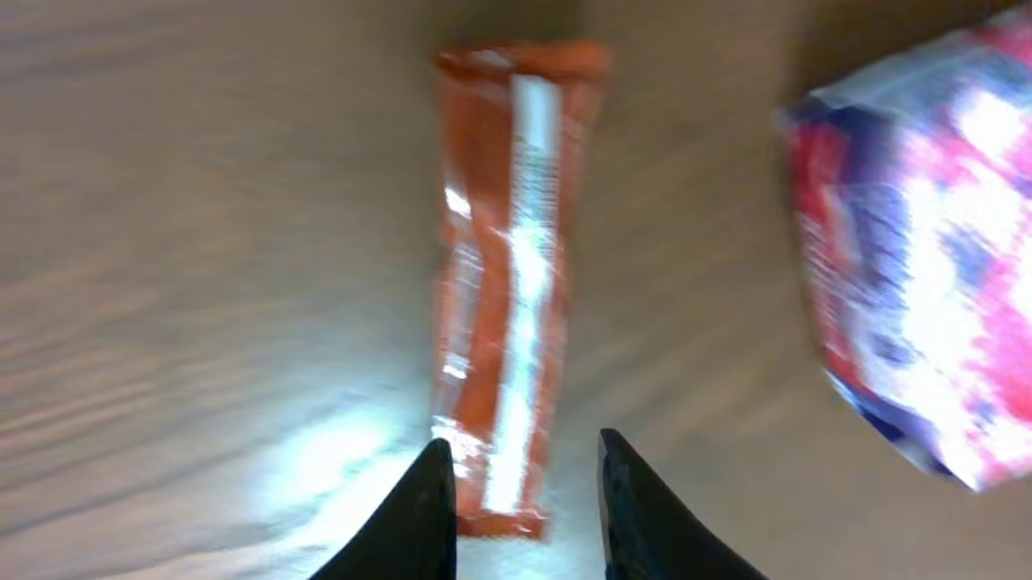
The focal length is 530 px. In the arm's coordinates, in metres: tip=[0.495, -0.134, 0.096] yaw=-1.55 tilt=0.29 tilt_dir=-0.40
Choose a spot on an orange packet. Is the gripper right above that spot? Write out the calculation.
Orange packet: pixel (518, 87)
Spot straight below the gripper: (483, 356)
Error right in the picture ≈ 0.011 m
Error up in the picture ≈ 0.083 m
Picture right, in the arm's axes = (cos(yaw), sin(yaw)) = (cos(-1.55), sin(-1.55)) = (0.021, -1.000)
Picture up, in the arm's axes = (-sin(yaw), cos(yaw)) = (1.000, 0.021)
Move = error right · picture right + error up · picture up = 0.011 · (0.021, -1.000) + 0.083 · (1.000, 0.021) = (0.083, -0.009) m
Target = tip + move = (0.495, -0.134) + (0.083, -0.009) = (0.578, -0.143) m
Distance to move = √(0.083² + (-0.009)²) = 0.083 m
Lined up (within 0.02 m)? 0.083 ≥ 0.02, so no
